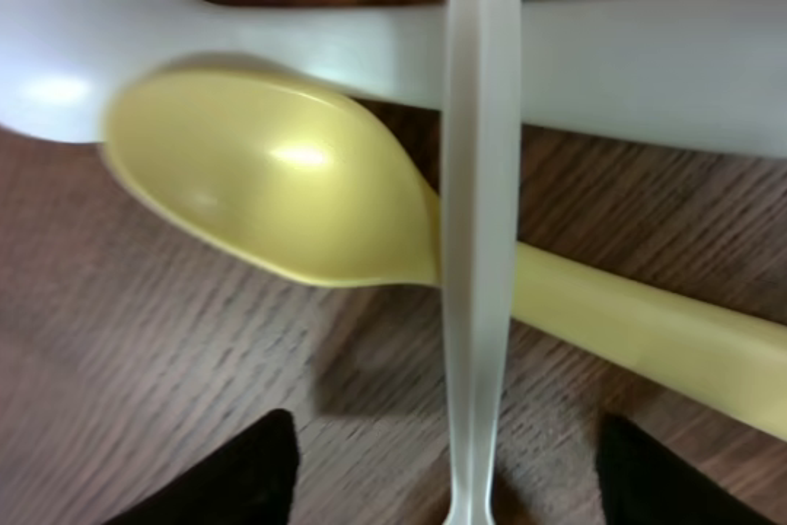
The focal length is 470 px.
Is the yellow spoon seen at (251, 153) right of the gripper or left of it? Answer: Left.
